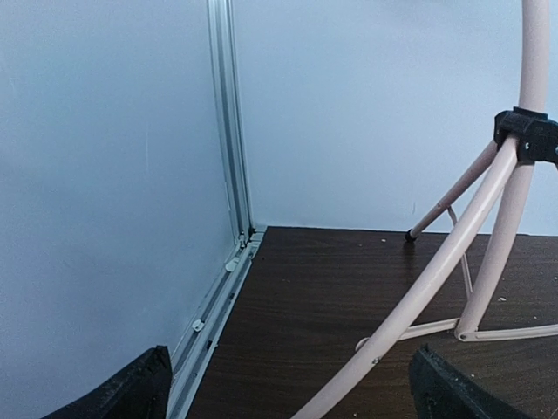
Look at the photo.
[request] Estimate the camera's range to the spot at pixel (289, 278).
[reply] 39.4 centimeters.
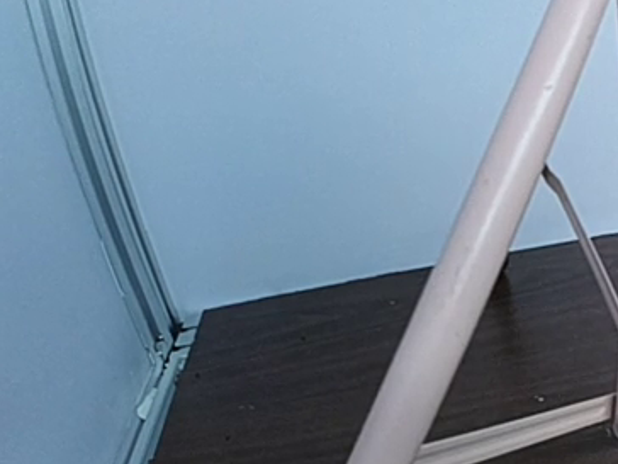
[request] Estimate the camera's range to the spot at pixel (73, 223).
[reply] 43.4 centimeters.
